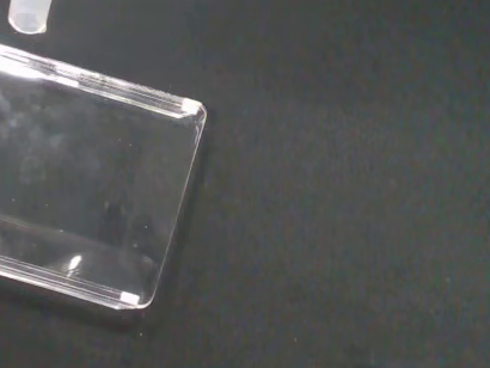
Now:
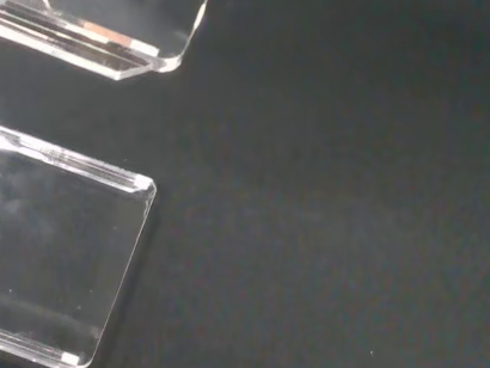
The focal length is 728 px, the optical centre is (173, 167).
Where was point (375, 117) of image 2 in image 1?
[440, 20]
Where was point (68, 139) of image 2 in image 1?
[102, 64]
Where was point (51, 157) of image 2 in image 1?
[91, 85]
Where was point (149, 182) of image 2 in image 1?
[198, 105]
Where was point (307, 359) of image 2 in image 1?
[380, 286]
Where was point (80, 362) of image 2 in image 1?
[141, 301]
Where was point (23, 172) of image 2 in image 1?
[62, 103]
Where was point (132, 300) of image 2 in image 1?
[189, 234]
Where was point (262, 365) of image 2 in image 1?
[331, 295]
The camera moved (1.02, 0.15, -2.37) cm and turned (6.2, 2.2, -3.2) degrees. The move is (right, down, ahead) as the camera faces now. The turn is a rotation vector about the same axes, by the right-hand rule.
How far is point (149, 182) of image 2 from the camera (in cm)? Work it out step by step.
Same point in image 1: (198, 105)
Lens distortion: small
With the camera's turn undone = (198, 105) rotated by (-6.2, -2.2, 3.2) degrees = (171, 185)
Disparity in x = 171 − 149 = 22 px
Pixels from centre = 171 − 173 = -2 px
Depth = (focal length × move right − pixels from centre × move ahead) ÷ disparity = (728 × 1.02 − (-2) × (-2.37)) ÷ 22 = (742.56 − 4.74) ÷ 22 = 737.82 ÷ 22 = 33.5 cm
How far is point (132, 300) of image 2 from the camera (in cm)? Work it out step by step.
Same point in image 1: (189, 234)
Lens distortion: small
With the camera's turn undone = (189, 234) rotated by (-6.2, -2.2, 3.2) degrees = (155, 315)
Disparity in x = 155 − 132 = 23 px
Pixels from centre = 155 − 173 = -18 px
Depth = (focal length × move right − pixels from centre × move ahead) ÷ disparity = (728 × 1.02 − (-18) × (-2.37)) ÷ 23 = (742.56 − 42.66) ÷ 23 = 699.9 ÷ 23 = 30.4 cm
